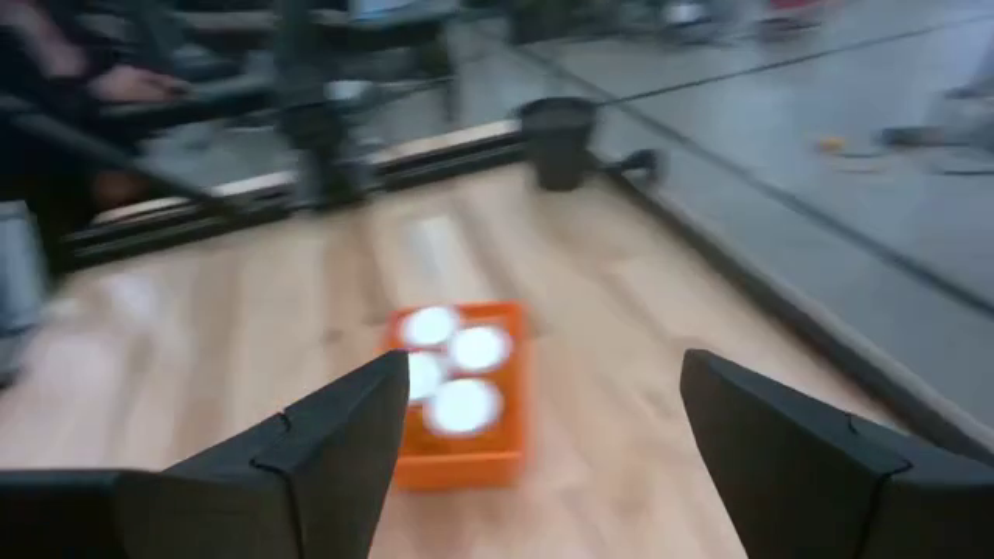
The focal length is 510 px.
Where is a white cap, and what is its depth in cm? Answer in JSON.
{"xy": [463, 406], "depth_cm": 34.3}
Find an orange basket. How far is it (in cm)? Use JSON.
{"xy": [443, 463], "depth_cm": 34.6}
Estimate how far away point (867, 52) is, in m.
3.583
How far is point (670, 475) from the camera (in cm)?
35.4
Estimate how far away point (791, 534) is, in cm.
7.2
